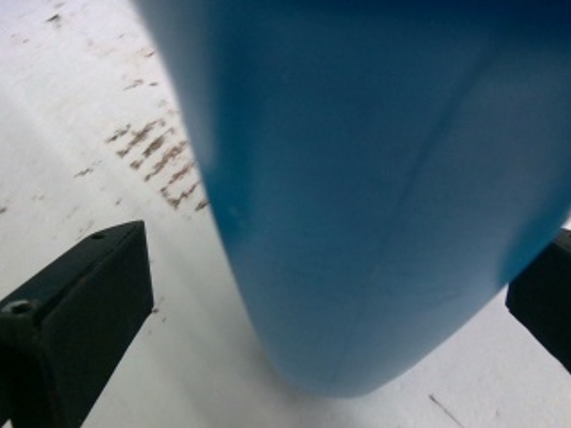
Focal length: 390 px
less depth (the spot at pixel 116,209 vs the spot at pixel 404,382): spot at pixel 404,382
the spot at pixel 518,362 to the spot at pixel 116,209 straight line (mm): 182
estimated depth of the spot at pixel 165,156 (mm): 198
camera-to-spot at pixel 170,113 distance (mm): 211
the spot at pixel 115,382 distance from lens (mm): 149
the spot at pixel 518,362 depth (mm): 145
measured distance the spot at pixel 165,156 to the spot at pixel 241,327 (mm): 96
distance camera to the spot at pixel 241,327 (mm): 156
